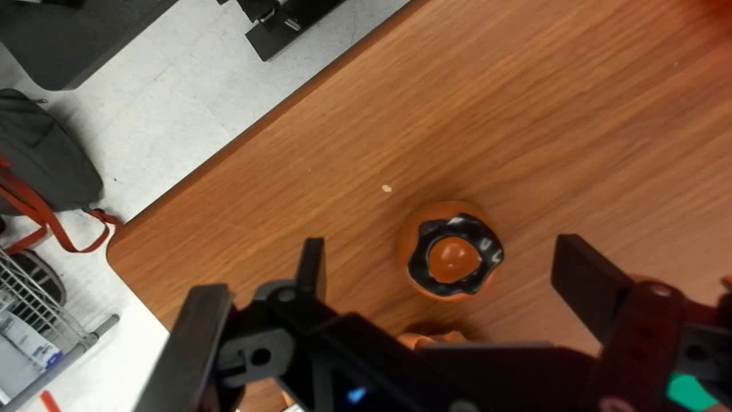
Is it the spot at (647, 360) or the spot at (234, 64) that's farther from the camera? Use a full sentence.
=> Of the spot at (647, 360) and the spot at (234, 64), the one with the larger depth is the spot at (234, 64).
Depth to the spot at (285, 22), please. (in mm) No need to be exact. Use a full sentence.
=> The distance between the camera and the spot at (285, 22) comes out to 934 mm.
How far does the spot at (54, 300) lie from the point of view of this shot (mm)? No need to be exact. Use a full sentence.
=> The z-distance from the camera to the spot at (54, 300) is 1169 mm.
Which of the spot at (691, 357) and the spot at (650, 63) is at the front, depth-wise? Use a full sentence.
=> Of the spot at (650, 63) and the spot at (691, 357), the one nearer the lens is the spot at (691, 357).
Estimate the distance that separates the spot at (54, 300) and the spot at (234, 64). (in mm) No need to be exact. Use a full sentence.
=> The Euclidean distance from the spot at (54, 300) to the spot at (234, 64) measures 833 mm.
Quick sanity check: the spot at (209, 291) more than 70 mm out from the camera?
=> yes
